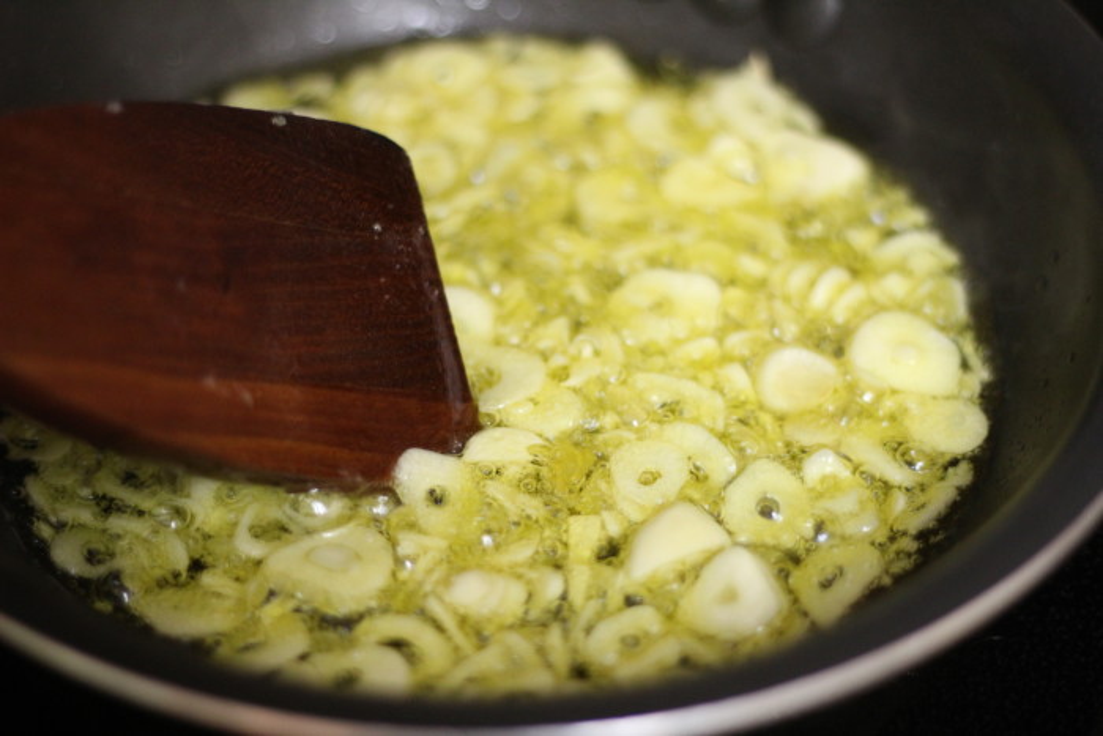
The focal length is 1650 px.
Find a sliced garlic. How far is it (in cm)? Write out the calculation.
Position in the image: (333, 569)
Edges: (260, 574), (393, 563)
Span in the image = √((393 - 260)² + (574 - 563)²) = 133 px
Physical span ≈ 1.9 cm
Distance = focal length × physical span / span in the image = 1650 × 1.9 / 133 = 23.6 cm
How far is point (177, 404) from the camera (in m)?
0.213
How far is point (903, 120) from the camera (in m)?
0.301
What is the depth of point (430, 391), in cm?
24.3
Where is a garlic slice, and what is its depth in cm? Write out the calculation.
Position in the image: (731, 596)
Edges: (683, 621), (772, 574)
Span in the image = √((772 - 683)² + (621 - 574)²) = 101 px
Physical span ≈ 1.4 cm
Distance = focal length × physical span / span in the image = 1650 × 1.4 / 101 = 22.9 cm
